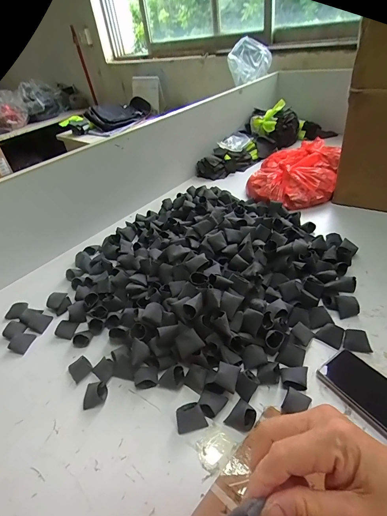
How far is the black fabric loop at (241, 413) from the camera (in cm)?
45.2
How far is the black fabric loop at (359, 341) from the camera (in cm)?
52.9
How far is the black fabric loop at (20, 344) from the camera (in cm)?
62.5
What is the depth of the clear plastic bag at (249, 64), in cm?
121.3
